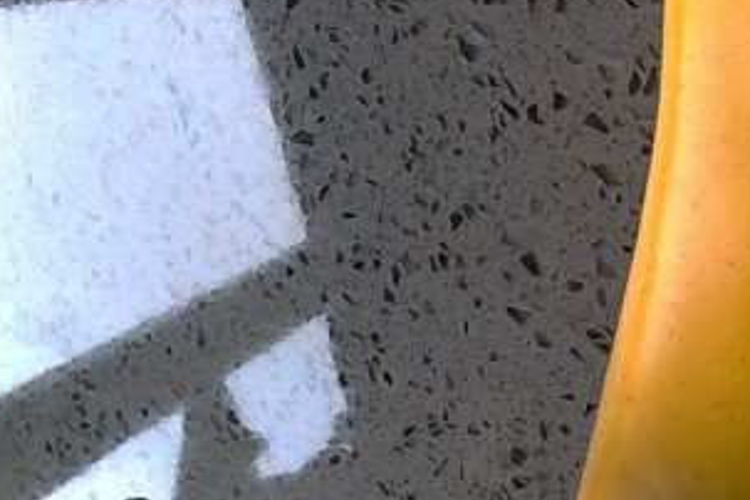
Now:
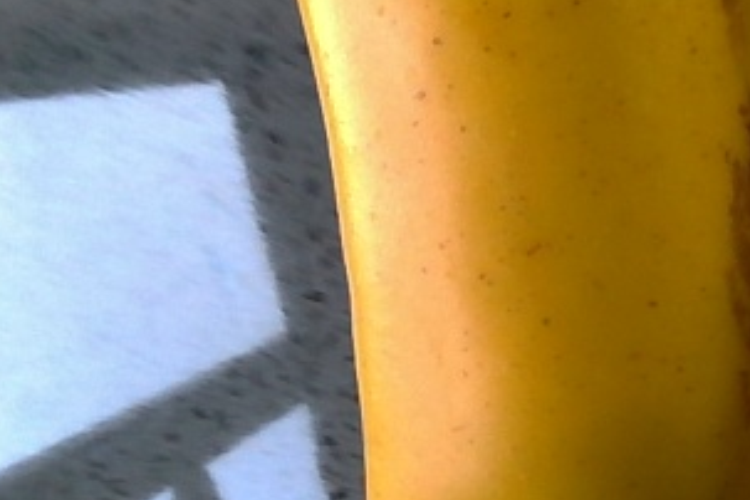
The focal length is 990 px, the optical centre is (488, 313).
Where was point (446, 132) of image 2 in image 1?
moved
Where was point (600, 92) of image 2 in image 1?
moved
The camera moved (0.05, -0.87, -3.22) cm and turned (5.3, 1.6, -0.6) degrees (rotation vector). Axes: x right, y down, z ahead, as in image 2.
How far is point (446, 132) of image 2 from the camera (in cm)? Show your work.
Match in image 1: it moved, so can't triangulate
Estimated depth ≈ 6.5 cm
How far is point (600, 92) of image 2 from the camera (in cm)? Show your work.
Match in image 1: it moved, so can't triangulate
Estimated depth ≈ 6.3 cm
